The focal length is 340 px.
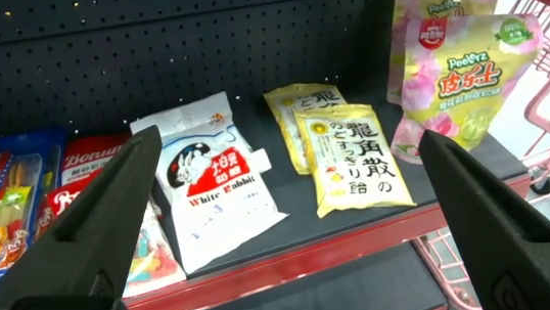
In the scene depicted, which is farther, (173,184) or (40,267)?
(173,184)

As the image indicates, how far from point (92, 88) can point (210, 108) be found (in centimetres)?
17.5

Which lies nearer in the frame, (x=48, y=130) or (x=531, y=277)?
(x=531, y=277)

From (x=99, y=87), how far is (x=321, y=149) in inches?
13.18

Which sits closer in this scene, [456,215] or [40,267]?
[40,267]

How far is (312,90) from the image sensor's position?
592mm

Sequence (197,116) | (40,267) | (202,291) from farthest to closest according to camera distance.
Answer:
(197,116) > (202,291) > (40,267)

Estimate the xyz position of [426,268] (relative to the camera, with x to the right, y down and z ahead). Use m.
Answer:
(0.352, 0.264, 0.788)

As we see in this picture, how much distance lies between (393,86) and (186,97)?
347 millimetres

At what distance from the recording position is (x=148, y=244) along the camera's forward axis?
1.258ft

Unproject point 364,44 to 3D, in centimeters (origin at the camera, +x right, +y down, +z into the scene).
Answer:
(15.6, -19.2, 59.1)

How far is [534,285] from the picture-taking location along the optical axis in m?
0.075

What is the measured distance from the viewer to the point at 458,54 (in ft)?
1.376

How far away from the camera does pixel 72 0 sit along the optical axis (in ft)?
1.317

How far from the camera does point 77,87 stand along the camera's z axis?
1.556 ft

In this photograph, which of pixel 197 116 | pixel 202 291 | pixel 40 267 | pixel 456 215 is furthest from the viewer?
pixel 197 116

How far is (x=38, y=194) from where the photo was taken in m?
0.420

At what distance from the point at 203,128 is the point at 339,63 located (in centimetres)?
28.1

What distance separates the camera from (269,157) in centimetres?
50.4

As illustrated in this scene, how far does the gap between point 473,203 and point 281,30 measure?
474 millimetres

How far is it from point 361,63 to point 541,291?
0.588 metres

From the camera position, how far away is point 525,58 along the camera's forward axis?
16.80 inches

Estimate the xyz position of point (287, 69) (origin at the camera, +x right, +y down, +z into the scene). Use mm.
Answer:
(22, -146, 576)
